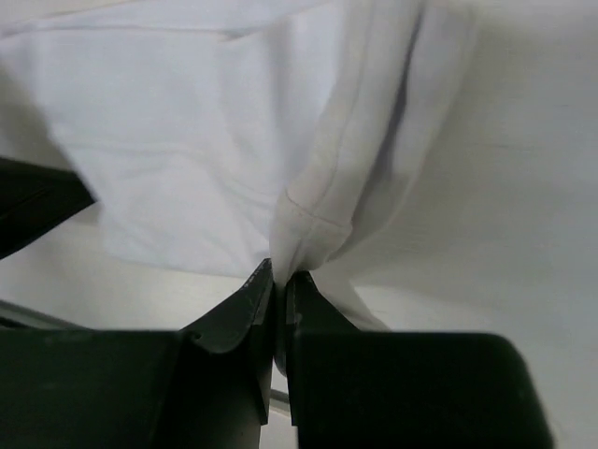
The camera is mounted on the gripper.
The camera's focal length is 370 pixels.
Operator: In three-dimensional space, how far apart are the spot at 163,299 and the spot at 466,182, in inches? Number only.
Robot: 11.5
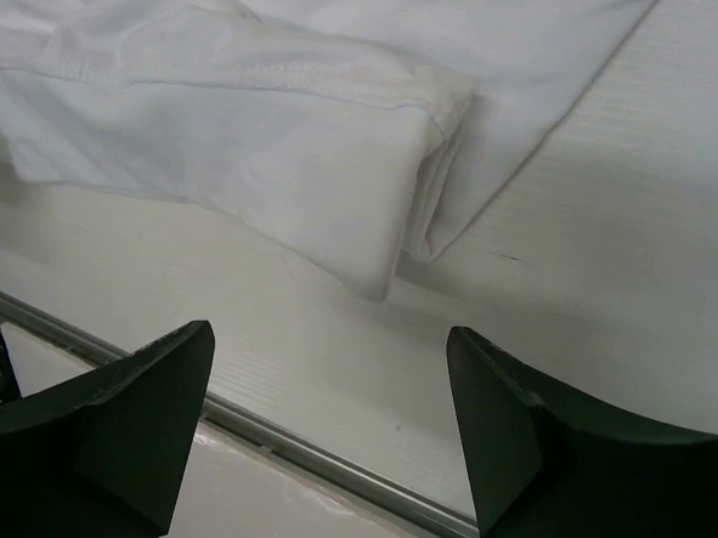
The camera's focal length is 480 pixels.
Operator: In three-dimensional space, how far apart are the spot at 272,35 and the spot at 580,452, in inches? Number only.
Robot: 7.7
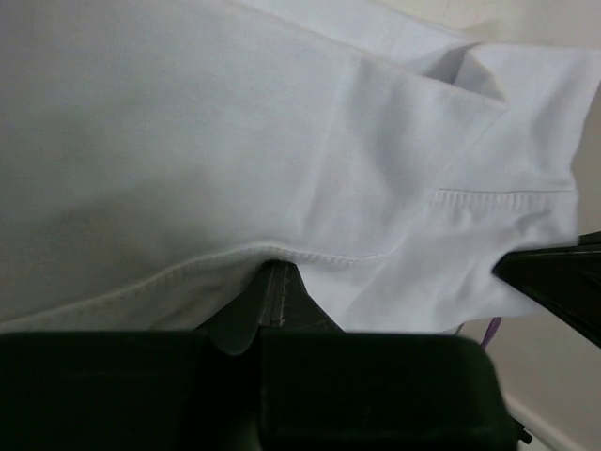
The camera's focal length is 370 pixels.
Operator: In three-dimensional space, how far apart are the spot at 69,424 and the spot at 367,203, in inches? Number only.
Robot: 5.8
